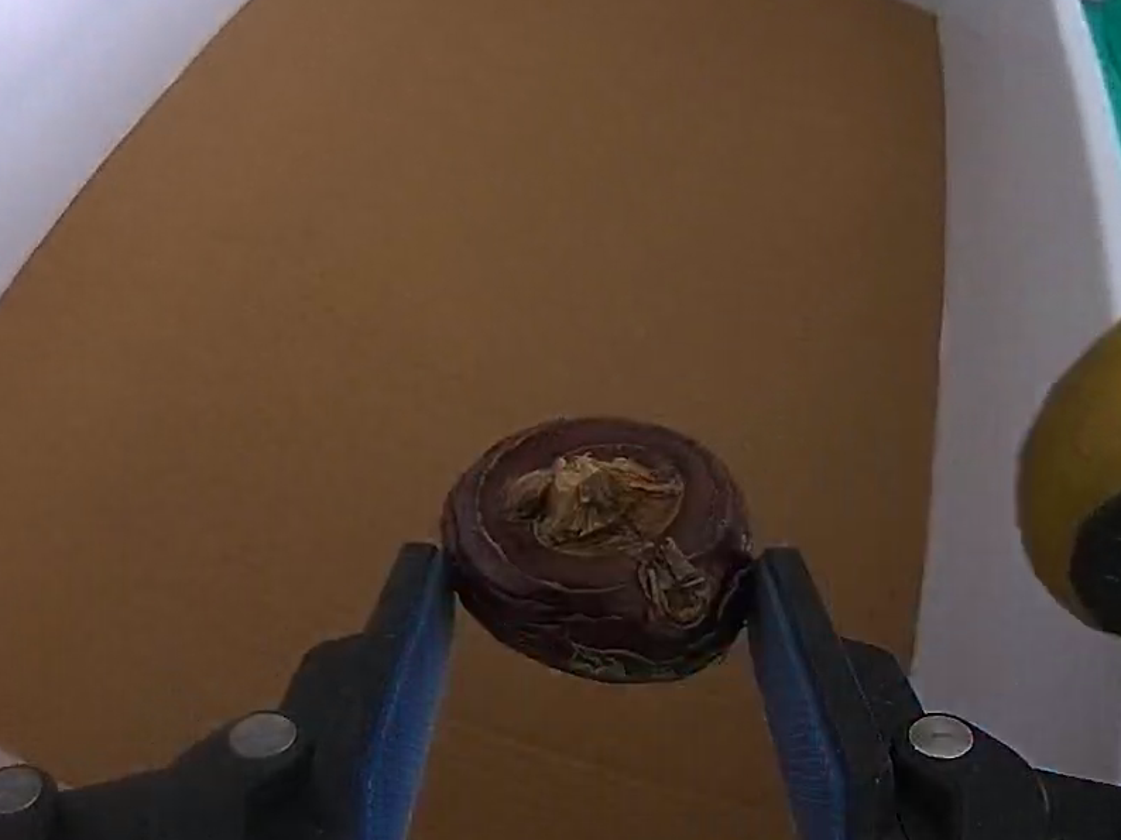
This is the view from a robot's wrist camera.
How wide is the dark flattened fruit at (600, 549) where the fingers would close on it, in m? Around 0.042 m
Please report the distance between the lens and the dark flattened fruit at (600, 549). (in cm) Around 11.2 cm
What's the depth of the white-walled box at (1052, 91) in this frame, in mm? Around 246 mm
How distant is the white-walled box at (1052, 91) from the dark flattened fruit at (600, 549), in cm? Around 22.7 cm
